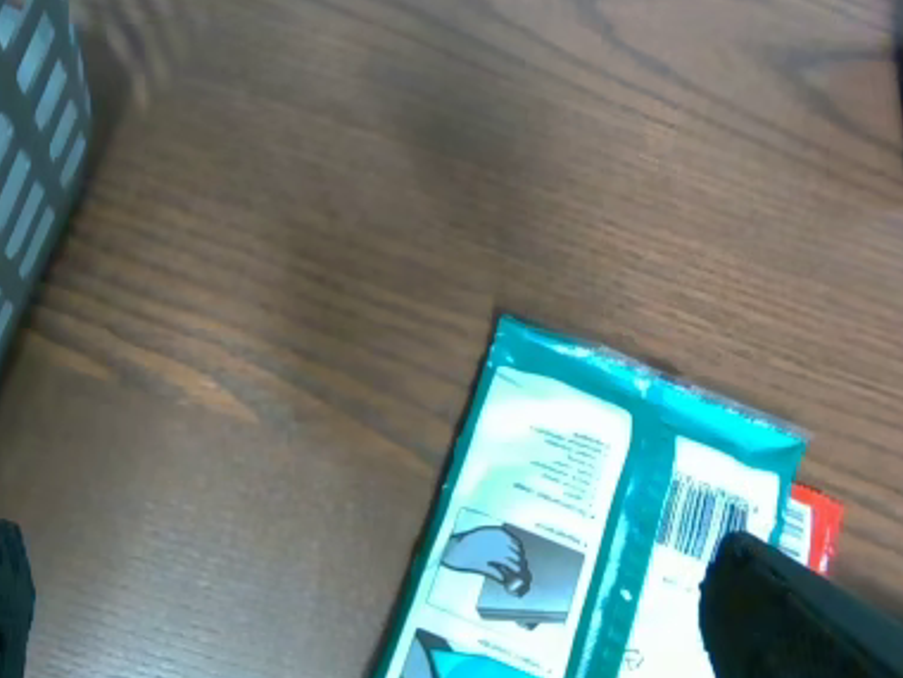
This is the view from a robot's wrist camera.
Operator: Does the barcode at pixel (702, 510) appear on the left or right relative to the tool tip? Answer in a sentence.
Robot: I'm going with right.
Operator: Determine the axial distance between the fingertips and the barcode at pixel (702, 510). Measure in metres. Answer in a sentence.
Robot: That'd be 0.168 metres.
